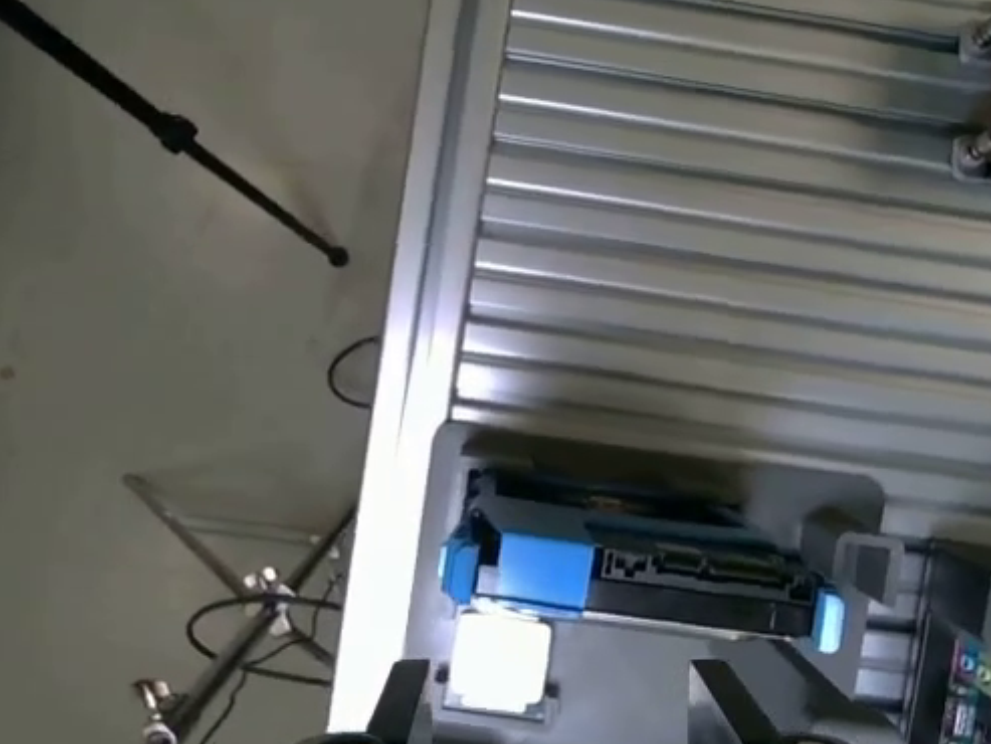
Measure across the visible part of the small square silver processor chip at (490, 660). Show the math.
Actual size: about 4.5 cm
Endpoints: (450, 655), (548, 668)
Size in the image = sqrt((548 - 450)^2 + (668 - 655)^2) = 99 px
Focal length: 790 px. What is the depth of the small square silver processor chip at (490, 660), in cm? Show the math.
Depth = focal length * actual size / size in the image = 790 * 4.5 / 99 = 35.9 cm
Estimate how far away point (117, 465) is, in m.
1.225
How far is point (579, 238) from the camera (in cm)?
37.6
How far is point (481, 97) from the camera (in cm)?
37.1
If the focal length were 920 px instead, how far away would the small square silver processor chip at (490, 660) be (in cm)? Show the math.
Depth = focal length * actual size / size in the image = 920 * 4.5 / 99 = 41.8 cm
